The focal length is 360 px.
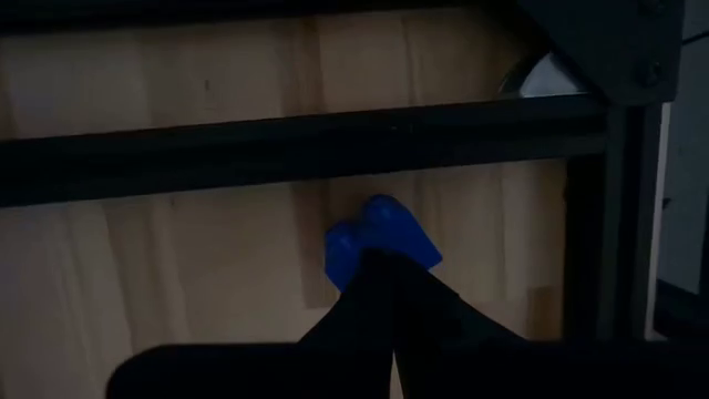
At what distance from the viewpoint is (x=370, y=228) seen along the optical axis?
122 mm

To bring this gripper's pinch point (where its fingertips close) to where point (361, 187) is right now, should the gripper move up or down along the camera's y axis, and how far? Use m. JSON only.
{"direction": "up", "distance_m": 0.024}

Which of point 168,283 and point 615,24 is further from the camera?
point 168,283

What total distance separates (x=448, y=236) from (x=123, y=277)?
123 mm

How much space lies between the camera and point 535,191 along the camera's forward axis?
0.447 ft

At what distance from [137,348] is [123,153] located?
79mm

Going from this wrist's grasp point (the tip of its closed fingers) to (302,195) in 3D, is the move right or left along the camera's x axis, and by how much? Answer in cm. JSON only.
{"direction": "left", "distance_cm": 3.0}

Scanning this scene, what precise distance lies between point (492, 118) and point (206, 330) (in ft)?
0.424

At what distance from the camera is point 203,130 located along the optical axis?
10.7 centimetres

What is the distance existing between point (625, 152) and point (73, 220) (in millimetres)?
193

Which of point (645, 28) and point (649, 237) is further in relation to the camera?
point (649, 237)

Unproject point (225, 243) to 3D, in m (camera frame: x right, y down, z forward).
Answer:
(-0.049, 0.015, 0.133)

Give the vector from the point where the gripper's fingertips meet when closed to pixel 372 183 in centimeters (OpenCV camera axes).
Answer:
(-0.4, -2.6, 2.2)

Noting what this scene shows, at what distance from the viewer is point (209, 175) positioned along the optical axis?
110 mm

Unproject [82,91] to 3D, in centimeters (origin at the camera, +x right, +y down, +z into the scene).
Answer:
(-9.1, -3.7, 11.8)

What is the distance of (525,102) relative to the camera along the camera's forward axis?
0.362ft

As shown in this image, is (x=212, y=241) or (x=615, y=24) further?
(x=212, y=241)

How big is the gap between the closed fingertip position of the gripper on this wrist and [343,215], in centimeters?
3.2

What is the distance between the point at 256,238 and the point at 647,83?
5.46 inches

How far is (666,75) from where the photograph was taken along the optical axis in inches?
4.27

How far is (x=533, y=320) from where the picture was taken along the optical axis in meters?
0.147

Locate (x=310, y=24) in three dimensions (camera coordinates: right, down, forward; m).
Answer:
(-0.015, -0.059, 0.119)

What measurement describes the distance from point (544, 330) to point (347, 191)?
101mm

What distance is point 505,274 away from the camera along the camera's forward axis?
142 mm

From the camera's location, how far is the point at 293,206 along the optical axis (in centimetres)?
13.2
